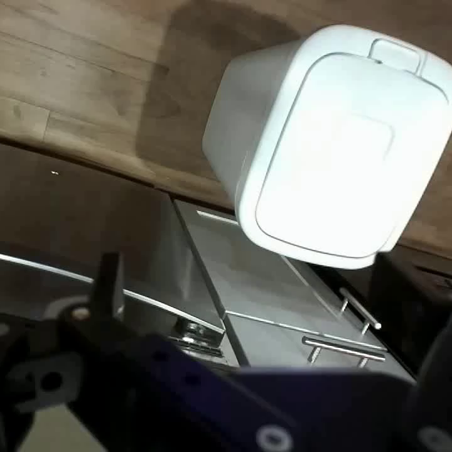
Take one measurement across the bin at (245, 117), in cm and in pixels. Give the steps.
Real size ≈ 38.3 cm
Edge pixels: (281, 254), (365, 29)
Apparent size = √((365 - 281)² + (254 - 29)²) = 240 px
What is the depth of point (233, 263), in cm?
97.9
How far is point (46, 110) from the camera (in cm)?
126.3
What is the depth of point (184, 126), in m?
1.321
